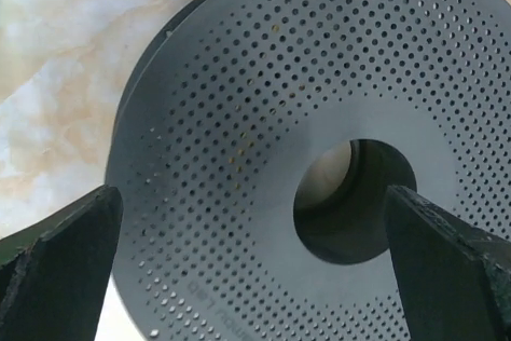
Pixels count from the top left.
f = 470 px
**The grey perforated spool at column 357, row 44 sideways from the fingers: how far in inches?**
1.5 inches right.

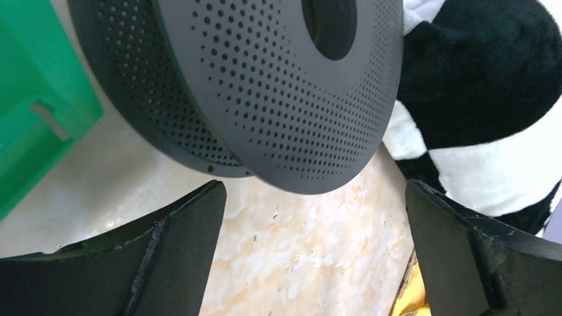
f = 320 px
**The black perforated spool at column 114, row 21 sideways from the fingers: how far in inches?**
3.5 inches left.

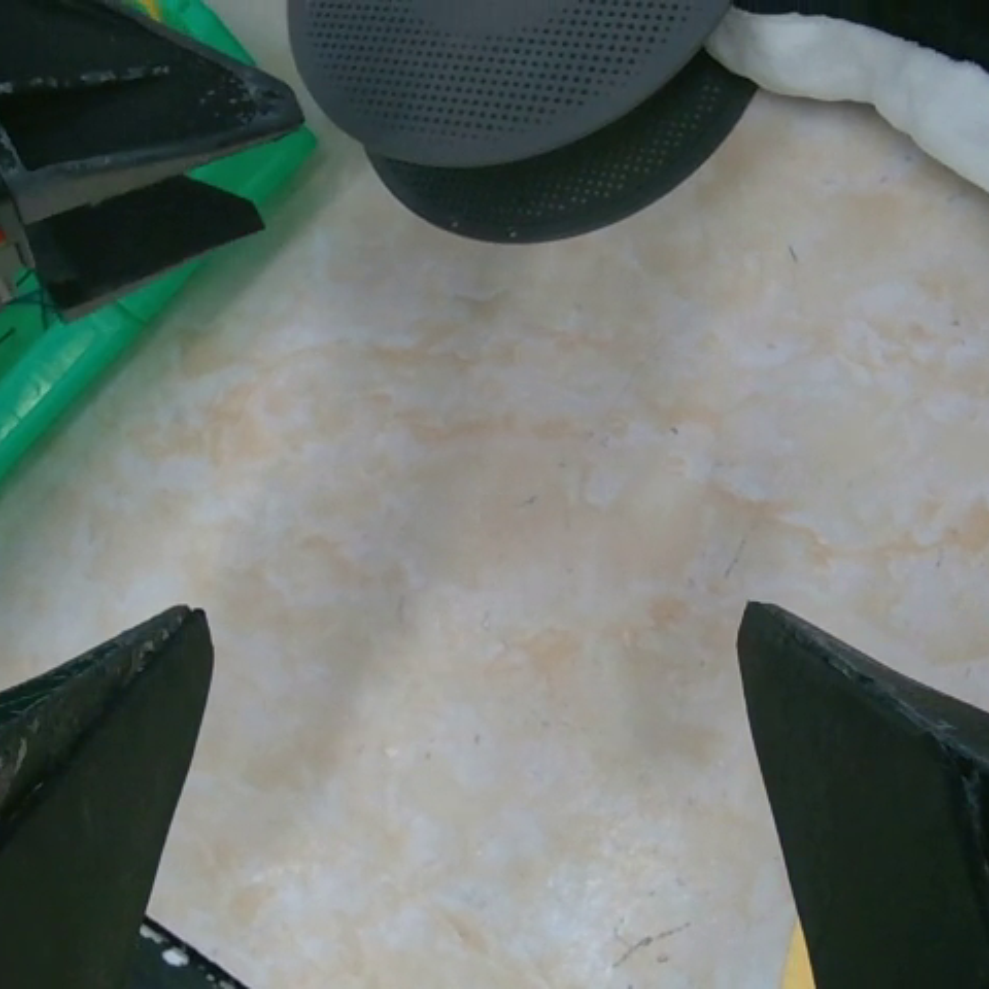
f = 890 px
**The black perforated spool at column 462, row 83 sideways from the fingers: how far in inches?**
0.3 inches left.

